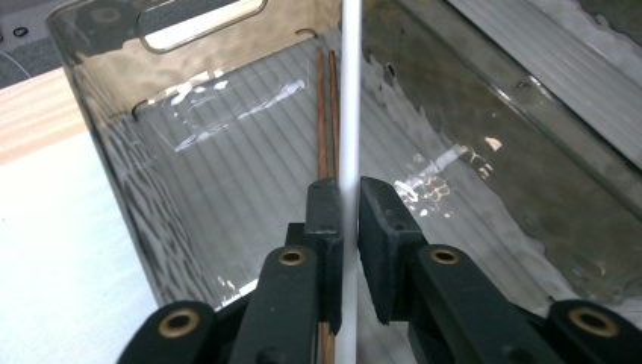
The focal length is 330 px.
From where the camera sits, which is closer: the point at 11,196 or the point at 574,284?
the point at 574,284

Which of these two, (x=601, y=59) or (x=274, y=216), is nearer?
(x=274, y=216)

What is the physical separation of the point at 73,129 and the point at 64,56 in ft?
0.38

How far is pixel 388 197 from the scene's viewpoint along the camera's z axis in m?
0.09

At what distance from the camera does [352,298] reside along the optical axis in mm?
92

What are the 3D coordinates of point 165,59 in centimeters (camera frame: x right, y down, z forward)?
(-10.2, -8.0, 21.5)

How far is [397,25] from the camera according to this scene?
0.566 feet

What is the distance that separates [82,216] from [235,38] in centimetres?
15.0

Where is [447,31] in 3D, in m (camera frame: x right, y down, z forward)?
(0.059, -0.071, 0.153)

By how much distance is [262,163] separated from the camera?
0.21 m

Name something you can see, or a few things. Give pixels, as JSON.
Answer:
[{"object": "chopstick", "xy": [335, 111]}]

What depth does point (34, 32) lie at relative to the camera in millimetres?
1162

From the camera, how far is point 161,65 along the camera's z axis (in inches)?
8.51

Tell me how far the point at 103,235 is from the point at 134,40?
11.7 cm

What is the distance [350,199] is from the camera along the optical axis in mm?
96

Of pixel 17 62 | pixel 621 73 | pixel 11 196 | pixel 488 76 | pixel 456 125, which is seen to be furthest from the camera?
pixel 17 62

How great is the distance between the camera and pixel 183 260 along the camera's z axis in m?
0.15

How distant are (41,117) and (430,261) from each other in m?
0.30
